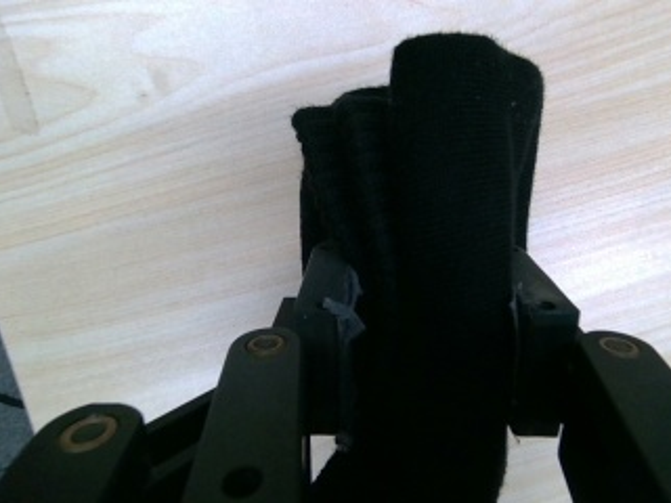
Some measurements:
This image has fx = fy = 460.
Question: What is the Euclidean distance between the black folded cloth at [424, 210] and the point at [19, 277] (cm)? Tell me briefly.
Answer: About 17.1 centimeters, straight-line.

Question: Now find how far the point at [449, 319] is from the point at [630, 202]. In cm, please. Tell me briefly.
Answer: Somewhere around 15.3 centimeters.

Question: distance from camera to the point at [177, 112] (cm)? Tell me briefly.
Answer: 18.0 centimeters.

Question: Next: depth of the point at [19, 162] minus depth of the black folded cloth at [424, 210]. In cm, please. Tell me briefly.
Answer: 10.1 centimeters, approximately.

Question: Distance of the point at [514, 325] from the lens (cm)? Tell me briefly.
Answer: Approximately 7.9 centimeters.

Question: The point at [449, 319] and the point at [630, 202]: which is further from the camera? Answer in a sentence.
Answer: I'd go with the point at [630, 202].

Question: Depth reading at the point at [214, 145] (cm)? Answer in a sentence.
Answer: Its depth is about 18.1 centimeters.

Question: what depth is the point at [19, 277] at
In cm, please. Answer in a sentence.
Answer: I'd estimate 18.3 centimeters.

